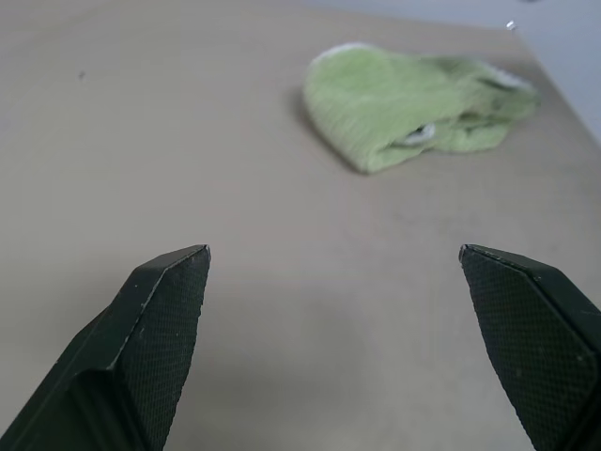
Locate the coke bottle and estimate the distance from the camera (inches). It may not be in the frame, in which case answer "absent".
absent
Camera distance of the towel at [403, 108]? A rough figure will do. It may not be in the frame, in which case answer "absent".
Somewhere near 10 inches.
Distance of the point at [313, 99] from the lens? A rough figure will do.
Roughly 11 inches.
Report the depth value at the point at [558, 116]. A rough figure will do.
Maybe 14 inches.
